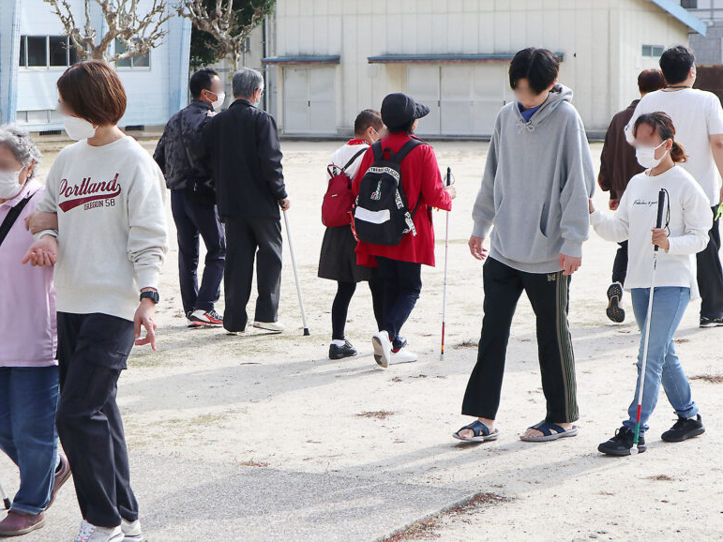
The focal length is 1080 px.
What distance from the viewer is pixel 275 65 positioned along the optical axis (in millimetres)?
38253

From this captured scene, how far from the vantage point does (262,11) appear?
4331 cm

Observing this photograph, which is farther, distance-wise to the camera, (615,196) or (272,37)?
(272,37)

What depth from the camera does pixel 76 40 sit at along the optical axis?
30.7 m

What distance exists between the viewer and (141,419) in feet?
18.9

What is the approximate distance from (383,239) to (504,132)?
166cm

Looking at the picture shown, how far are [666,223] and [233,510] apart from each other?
2310 mm

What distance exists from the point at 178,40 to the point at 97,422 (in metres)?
39.3

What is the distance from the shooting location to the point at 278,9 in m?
38.3

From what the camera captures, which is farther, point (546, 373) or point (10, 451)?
point (546, 373)

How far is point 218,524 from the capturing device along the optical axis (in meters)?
4.11

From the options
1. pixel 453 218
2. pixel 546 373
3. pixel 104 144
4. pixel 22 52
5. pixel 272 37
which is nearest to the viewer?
pixel 104 144

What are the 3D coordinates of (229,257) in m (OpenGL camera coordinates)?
(-0.98, 0.10, -7.93)

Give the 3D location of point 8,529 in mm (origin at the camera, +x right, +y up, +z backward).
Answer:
(-1330, -975, -4018)

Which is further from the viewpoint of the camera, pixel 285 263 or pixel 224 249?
pixel 285 263

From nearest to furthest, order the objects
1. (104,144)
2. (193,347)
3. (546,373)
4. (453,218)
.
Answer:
(104,144), (546,373), (193,347), (453,218)

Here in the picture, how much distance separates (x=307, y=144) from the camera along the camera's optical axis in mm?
34708

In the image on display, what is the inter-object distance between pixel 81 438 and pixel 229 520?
79cm

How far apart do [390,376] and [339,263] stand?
36.2 inches

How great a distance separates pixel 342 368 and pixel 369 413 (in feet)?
3.73

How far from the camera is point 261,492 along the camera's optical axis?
14.7ft

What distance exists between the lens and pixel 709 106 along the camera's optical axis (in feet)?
23.9

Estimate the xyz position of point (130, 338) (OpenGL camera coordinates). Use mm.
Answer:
(-810, -239, -3757)
